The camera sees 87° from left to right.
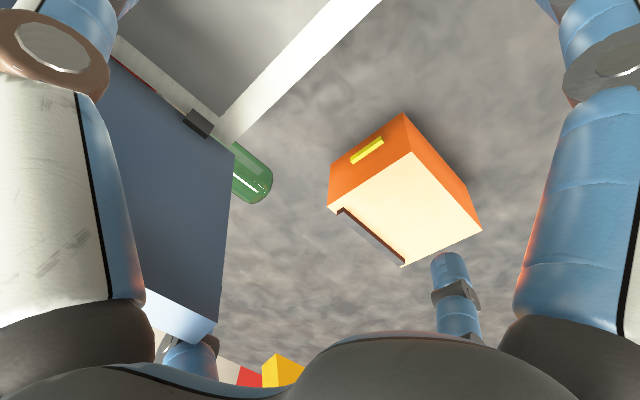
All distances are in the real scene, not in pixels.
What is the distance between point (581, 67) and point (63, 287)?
0.351 ft

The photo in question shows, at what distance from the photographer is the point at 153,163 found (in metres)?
0.208

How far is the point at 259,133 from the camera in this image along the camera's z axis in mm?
413

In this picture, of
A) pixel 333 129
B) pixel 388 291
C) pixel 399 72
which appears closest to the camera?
pixel 399 72

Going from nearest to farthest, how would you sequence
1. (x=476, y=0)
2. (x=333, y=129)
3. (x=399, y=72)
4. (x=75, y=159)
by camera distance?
(x=75, y=159) → (x=476, y=0) → (x=399, y=72) → (x=333, y=129)

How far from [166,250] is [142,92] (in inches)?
7.10

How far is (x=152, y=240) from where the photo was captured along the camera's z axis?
156 mm

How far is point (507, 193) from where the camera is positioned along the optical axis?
446 mm

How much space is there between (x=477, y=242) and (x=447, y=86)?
0.854ft

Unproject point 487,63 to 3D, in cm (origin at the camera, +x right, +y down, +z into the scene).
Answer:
(16.8, -13.7, 34.0)

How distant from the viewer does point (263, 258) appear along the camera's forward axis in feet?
1.890

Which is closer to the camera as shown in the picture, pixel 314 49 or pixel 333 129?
pixel 314 49

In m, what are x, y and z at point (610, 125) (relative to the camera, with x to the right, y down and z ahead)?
(0.053, -0.014, 0.062)

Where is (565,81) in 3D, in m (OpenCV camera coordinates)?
(0.055, -0.026, 0.076)

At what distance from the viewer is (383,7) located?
31.4 centimetres

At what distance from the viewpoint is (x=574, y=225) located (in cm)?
5.6

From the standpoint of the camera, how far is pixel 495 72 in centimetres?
34.5

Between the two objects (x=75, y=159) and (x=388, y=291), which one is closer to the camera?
(x=75, y=159)

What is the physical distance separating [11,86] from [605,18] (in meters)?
0.124

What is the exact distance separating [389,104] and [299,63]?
0.454 feet

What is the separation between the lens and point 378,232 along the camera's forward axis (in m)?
0.398

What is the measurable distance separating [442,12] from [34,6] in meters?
0.323

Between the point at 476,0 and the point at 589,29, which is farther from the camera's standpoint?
the point at 476,0
